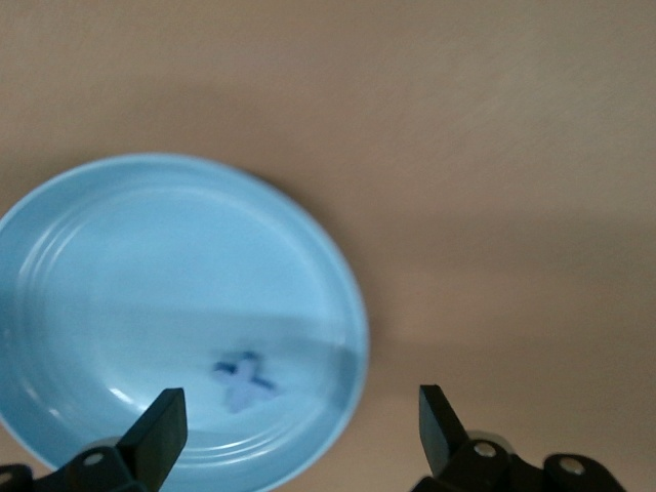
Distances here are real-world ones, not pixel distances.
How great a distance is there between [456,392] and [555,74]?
18.4 centimetres

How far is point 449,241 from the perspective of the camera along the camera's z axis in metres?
0.216

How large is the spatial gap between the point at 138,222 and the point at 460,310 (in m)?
0.180

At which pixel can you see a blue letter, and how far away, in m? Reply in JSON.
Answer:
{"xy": [245, 378], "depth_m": 0.220}

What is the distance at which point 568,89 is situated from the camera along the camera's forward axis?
198 mm

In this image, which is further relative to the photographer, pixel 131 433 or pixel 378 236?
pixel 378 236

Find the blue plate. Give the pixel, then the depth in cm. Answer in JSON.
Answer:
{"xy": [122, 267], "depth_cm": 20.6}

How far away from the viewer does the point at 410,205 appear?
21.0 cm

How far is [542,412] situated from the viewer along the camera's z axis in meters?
0.248

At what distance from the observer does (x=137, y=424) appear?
119mm

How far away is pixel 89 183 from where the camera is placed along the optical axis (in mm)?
183

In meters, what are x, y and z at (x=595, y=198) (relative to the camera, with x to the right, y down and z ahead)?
(0.143, -0.027, 0.213)

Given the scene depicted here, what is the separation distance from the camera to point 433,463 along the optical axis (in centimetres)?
12.8

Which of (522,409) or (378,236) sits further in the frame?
(522,409)

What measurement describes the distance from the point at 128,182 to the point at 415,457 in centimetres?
23.3

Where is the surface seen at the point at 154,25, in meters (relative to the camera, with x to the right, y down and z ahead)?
(-0.082, -0.104, 0.184)

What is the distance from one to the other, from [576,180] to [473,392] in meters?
0.136

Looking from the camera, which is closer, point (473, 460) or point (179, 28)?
point (473, 460)

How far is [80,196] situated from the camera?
0.187 m
